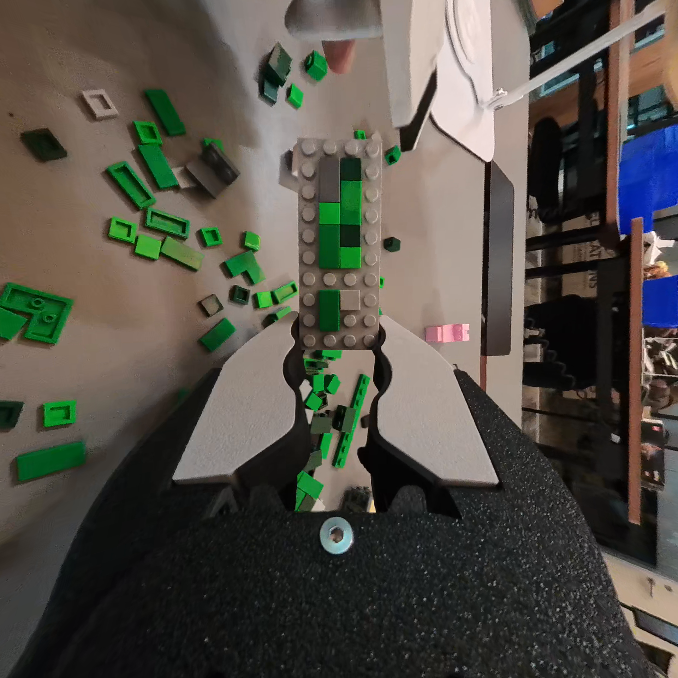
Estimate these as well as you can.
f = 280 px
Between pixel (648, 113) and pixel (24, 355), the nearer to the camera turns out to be pixel (24, 355).
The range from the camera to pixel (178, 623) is 0.040 m.
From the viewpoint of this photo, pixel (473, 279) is 0.333 m away.
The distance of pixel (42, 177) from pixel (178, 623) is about 0.134 m.
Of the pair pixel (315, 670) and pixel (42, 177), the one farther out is pixel (42, 177).
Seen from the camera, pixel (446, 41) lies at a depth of 0.274 m.
